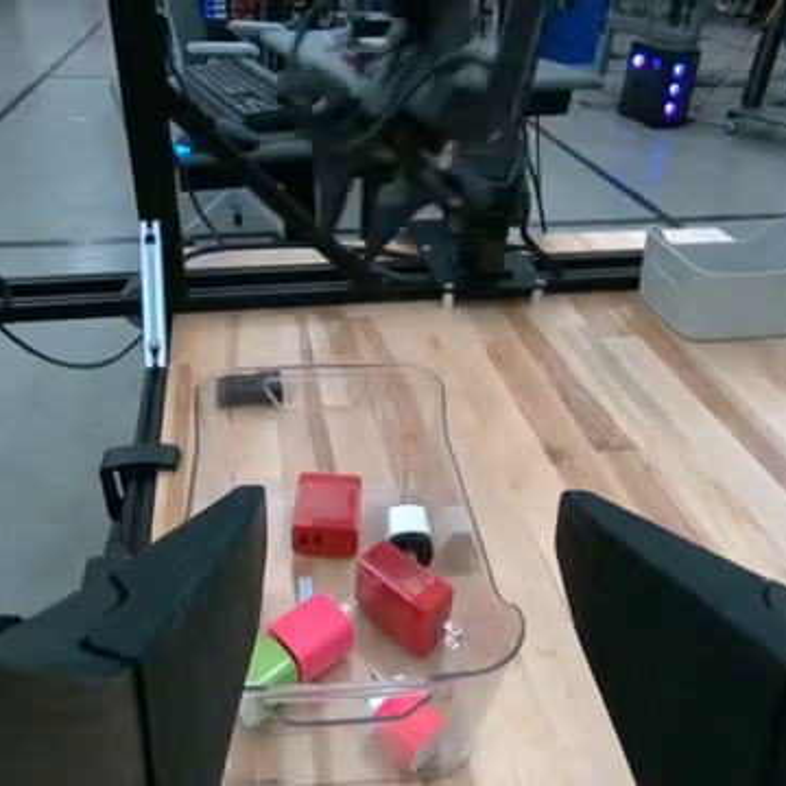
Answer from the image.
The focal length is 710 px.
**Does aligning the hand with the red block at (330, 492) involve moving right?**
no

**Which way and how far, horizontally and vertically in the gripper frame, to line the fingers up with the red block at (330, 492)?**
0.9 in left, 7.4 in down

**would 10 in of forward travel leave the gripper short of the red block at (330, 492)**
yes

